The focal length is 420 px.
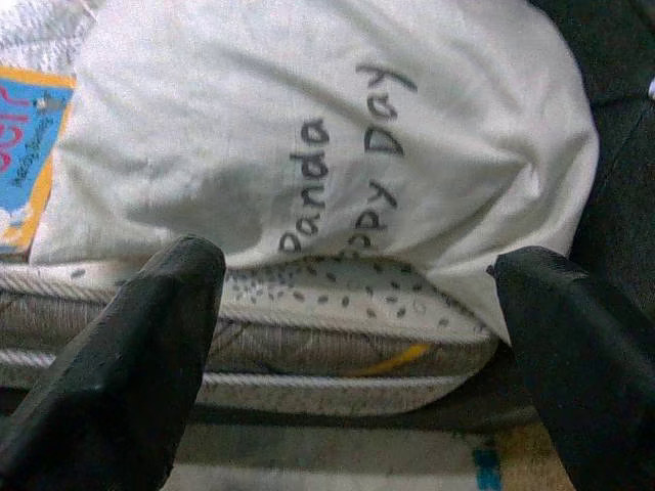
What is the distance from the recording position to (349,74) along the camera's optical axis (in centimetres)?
22.7

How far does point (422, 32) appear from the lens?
22.8 centimetres

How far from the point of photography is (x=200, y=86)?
0.232 metres

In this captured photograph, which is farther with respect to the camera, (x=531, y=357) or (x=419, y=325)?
(x=419, y=325)

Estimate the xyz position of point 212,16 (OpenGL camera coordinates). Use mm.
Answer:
(-68, 128, -236)

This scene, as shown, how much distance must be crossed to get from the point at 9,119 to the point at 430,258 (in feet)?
1.102

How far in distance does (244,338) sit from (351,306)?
82 mm

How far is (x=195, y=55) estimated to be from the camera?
0.234 metres

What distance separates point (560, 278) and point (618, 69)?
0.291m

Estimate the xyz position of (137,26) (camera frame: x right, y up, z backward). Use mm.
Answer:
(-115, 129, -247)

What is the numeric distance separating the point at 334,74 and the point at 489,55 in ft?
0.279

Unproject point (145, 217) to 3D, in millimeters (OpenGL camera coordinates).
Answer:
(-113, 15, -253)

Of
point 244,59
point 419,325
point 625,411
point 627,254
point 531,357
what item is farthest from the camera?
point 419,325

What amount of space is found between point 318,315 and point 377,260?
0.068 meters

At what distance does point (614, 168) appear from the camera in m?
0.281

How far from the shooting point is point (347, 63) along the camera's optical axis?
22.8 cm

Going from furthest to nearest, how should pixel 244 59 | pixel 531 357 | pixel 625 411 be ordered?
pixel 244 59 → pixel 531 357 → pixel 625 411

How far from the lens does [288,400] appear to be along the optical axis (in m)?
0.373

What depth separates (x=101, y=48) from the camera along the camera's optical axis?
251 mm

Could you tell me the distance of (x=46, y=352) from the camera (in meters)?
0.292

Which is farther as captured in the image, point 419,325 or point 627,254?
point 419,325

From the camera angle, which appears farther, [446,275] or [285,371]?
[285,371]

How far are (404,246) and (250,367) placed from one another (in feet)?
0.489
